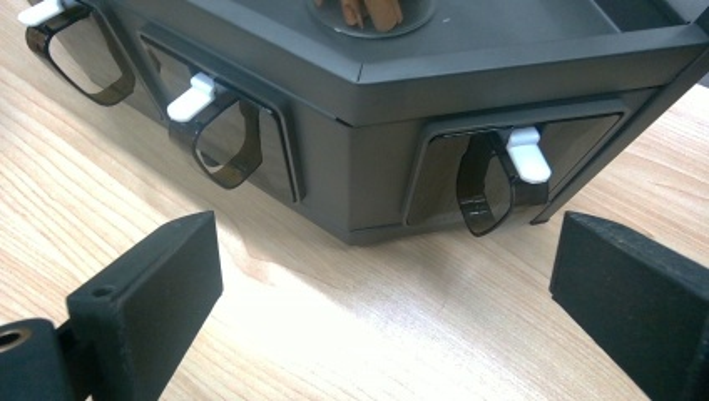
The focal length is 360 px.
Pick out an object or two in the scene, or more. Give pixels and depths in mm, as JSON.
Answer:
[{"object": "grey rack", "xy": [377, 142], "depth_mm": 131}]

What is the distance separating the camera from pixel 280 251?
21.6 cm

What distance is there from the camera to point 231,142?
0.17 metres

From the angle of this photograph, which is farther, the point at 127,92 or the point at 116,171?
the point at 116,171

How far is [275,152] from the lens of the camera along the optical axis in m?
0.16

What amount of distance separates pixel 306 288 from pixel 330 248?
0.090 feet

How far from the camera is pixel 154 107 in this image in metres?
0.22

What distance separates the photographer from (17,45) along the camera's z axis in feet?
1.00

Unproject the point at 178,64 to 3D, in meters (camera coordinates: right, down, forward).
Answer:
(-0.072, -0.056, 0.148)

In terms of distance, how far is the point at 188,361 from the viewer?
0.18 m

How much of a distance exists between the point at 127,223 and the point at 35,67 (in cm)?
18.1

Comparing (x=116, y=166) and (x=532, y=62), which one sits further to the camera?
(x=116, y=166)

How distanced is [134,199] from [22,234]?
0.07m

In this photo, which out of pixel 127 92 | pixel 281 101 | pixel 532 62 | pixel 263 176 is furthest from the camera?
pixel 127 92

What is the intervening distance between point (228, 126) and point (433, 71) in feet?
0.32

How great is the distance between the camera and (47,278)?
0.670 ft

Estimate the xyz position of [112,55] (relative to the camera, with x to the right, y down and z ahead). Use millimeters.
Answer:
(-133, -80, 200)

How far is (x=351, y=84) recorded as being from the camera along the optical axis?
10.5 cm
